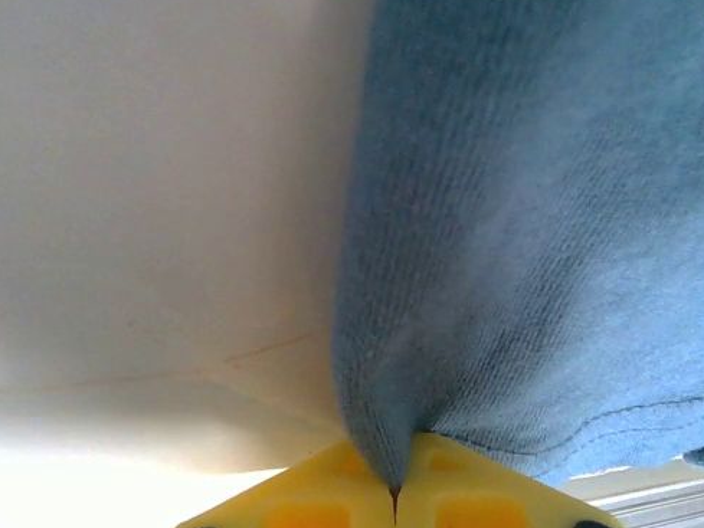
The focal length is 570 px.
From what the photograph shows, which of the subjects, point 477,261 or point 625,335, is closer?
point 477,261

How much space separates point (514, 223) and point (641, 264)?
2.5 cm

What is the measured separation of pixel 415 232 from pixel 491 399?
42 millimetres

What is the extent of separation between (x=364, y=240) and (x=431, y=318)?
0.018 m

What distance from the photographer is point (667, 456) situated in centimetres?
13.3

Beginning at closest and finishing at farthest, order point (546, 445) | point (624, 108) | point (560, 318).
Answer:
point (624, 108)
point (560, 318)
point (546, 445)

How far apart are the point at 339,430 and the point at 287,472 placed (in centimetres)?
1.8

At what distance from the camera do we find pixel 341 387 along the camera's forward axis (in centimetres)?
7.6

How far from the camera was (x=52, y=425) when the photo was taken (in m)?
0.074

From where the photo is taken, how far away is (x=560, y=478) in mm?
122

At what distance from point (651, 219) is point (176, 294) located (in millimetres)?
60

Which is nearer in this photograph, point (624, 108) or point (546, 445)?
point (624, 108)

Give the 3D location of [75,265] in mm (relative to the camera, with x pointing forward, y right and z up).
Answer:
(55, -26, 0)

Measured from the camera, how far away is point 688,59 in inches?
2.27

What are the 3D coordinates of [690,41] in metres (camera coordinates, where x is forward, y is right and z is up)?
(0.056, 0.035, 0.023)

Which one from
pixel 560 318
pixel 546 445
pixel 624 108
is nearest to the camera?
pixel 624 108

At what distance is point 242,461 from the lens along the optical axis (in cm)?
9.4

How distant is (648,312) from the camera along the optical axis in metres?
0.087

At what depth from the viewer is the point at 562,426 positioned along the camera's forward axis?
108 millimetres

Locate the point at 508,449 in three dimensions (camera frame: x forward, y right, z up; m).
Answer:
(0.105, 0.030, -0.035)

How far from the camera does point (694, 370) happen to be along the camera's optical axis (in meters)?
0.107

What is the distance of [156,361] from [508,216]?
0.149ft
